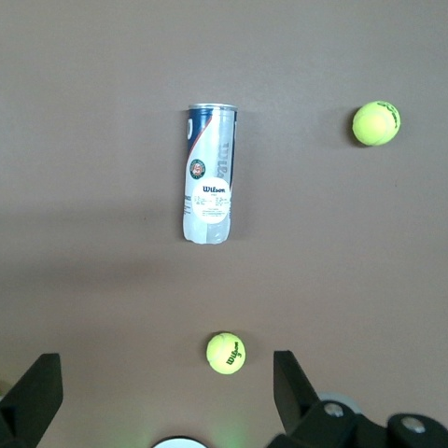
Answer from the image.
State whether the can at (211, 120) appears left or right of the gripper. right
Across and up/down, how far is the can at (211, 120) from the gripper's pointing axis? right by 4.2 cm / up by 16.7 cm
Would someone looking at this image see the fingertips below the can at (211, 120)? yes
